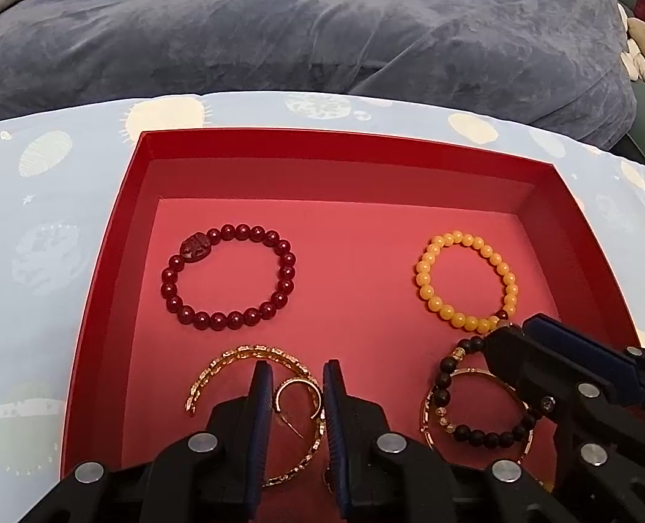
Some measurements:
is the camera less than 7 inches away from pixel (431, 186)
nope
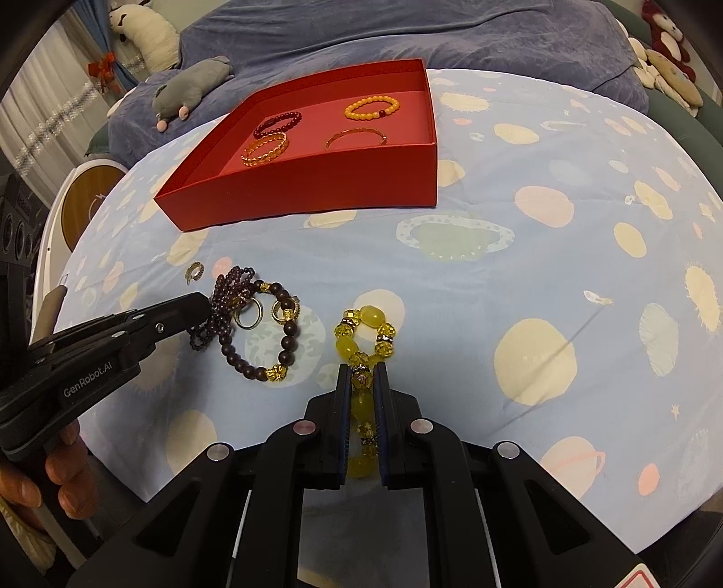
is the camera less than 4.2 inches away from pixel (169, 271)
nope
